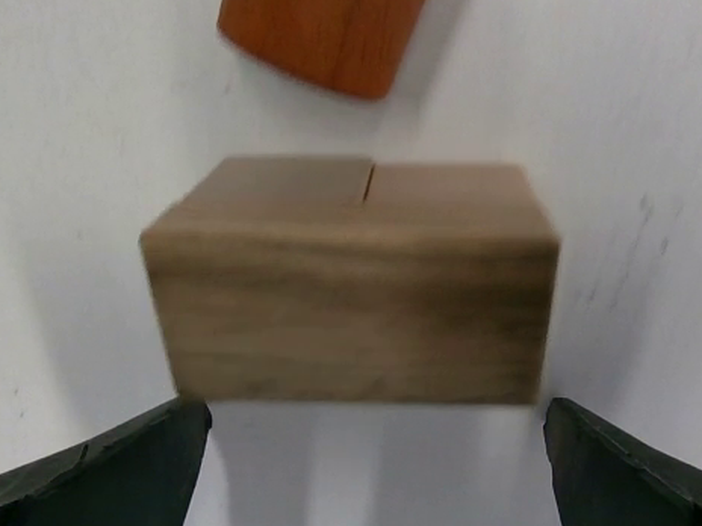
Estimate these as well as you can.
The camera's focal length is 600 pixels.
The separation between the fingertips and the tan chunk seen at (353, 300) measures 0.067 meters.
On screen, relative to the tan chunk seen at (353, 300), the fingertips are lower.
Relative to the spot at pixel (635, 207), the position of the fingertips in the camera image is lower.
